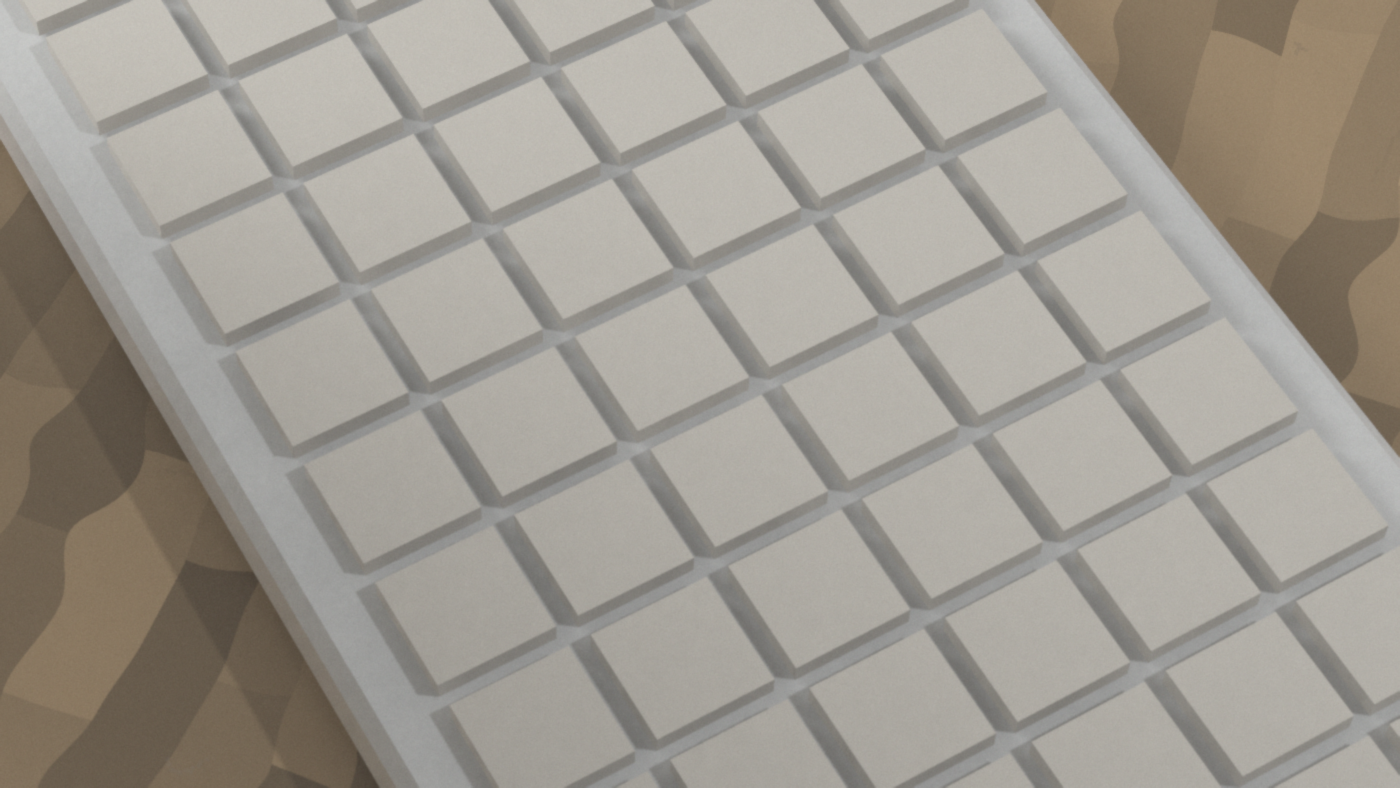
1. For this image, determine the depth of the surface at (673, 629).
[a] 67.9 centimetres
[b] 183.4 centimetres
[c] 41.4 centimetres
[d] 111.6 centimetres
c
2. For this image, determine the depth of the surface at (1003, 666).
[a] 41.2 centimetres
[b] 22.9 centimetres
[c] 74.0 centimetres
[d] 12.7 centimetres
a
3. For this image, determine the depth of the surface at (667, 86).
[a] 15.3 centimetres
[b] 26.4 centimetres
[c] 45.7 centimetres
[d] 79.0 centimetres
c
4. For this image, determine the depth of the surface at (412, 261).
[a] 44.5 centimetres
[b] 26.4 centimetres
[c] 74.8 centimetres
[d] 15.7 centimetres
a
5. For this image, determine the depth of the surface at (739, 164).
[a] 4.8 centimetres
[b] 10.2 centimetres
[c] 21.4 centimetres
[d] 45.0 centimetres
d
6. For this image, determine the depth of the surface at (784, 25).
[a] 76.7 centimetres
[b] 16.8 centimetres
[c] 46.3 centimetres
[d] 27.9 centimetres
c
